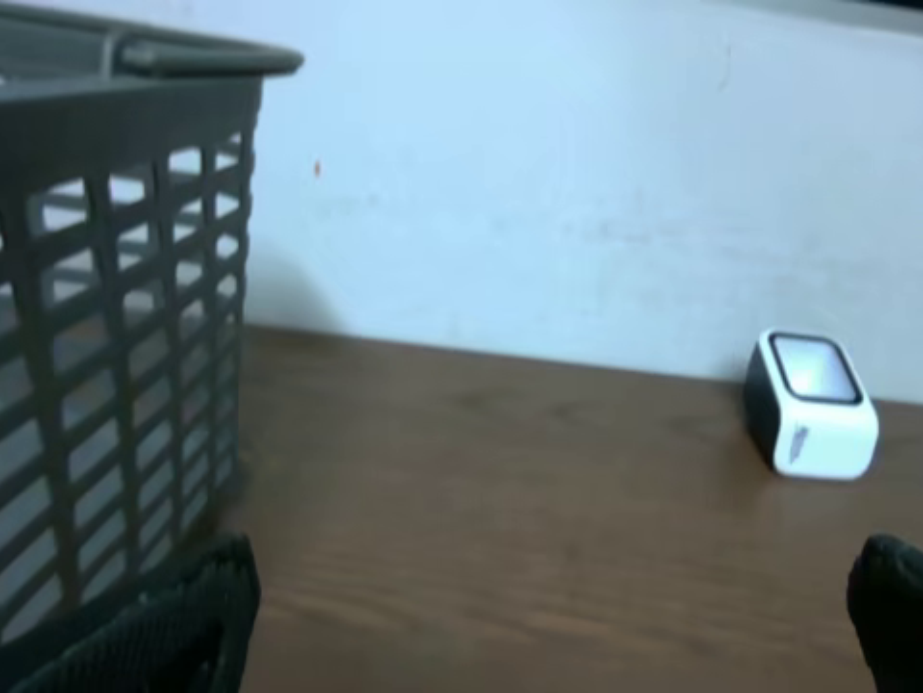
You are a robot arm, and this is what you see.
With respect to the gripper tips, the lateral displacement of the basket at column 95, row 108 is 5.4in left.
Along the tool axis, the basket at column 95, row 108 sits beyond the tool tip by 5.1in.
Measured in the wrist cam image, the basket at column 95, row 108's vertical distance from the end effector's aim line is 2.2in up.
